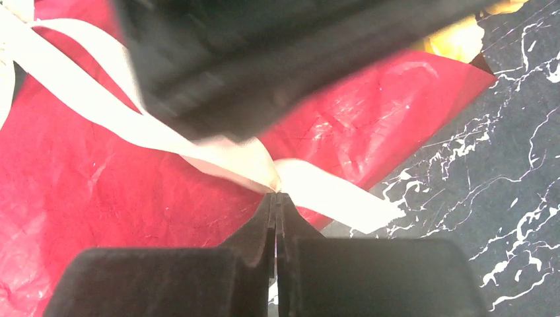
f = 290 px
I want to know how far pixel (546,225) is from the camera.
263 mm
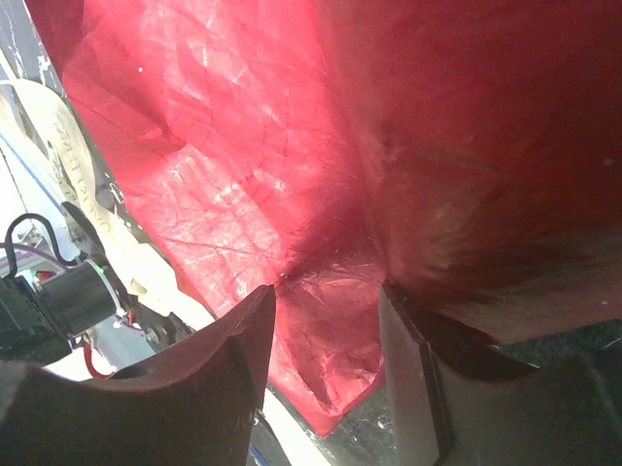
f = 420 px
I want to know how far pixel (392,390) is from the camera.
124 mm
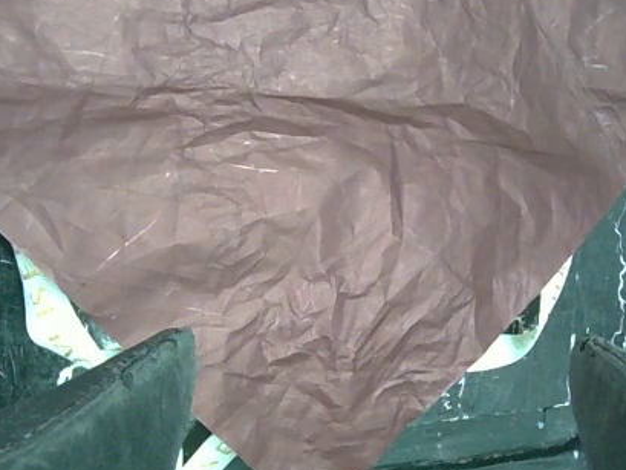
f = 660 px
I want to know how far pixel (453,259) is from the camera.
347 mm
